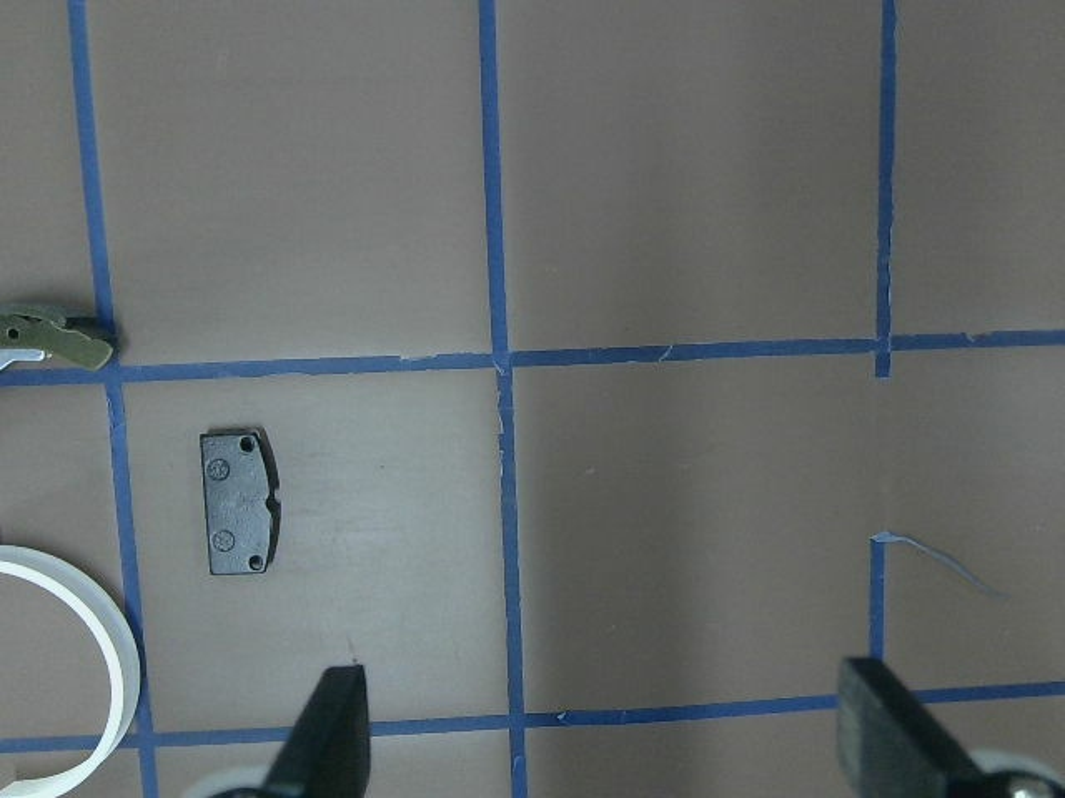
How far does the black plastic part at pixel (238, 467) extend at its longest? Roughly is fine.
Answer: Approximately 9 centimeters.
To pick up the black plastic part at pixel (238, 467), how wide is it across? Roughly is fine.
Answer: Approximately 4 centimeters.
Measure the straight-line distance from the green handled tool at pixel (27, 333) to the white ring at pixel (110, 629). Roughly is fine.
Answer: Approximately 19 centimeters.
